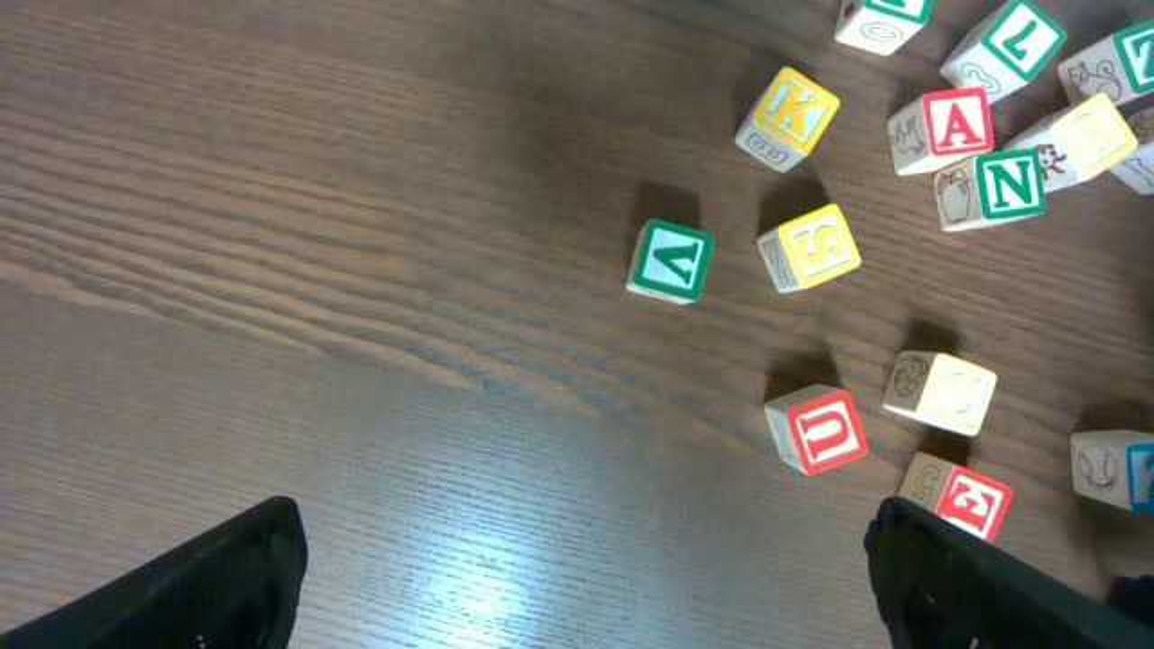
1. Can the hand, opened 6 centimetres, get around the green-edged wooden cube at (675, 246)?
yep
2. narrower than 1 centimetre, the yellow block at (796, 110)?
nope
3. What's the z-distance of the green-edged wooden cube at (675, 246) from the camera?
25.7 centimetres
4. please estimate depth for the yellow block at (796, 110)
26.0 centimetres
